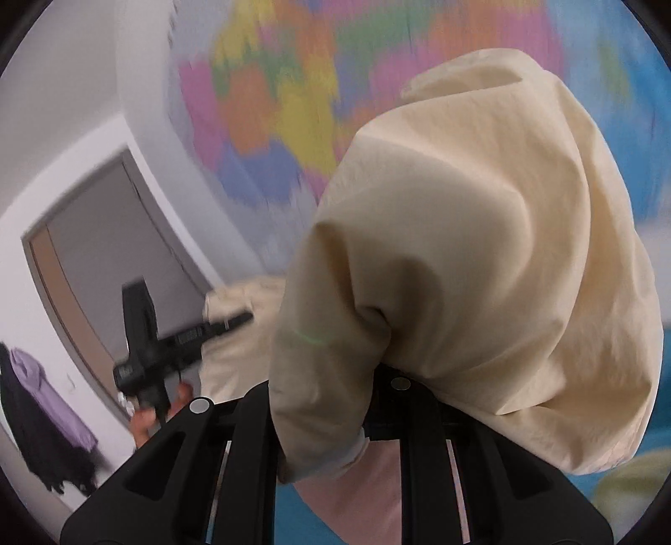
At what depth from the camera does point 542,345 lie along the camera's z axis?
0.218 ft

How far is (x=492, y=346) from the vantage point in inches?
2.97

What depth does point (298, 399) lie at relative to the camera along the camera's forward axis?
71mm

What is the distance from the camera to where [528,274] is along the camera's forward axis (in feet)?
0.226

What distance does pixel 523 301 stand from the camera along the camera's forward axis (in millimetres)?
70

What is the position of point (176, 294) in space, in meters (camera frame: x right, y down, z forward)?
(-0.770, 0.090, 1.068)

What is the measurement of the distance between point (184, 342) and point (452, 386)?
24.0cm

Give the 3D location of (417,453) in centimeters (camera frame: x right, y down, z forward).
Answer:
(2.1, 4.7, 5.4)

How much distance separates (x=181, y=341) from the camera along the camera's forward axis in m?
0.219

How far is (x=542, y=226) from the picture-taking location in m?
0.067

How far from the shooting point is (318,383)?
0.232 ft
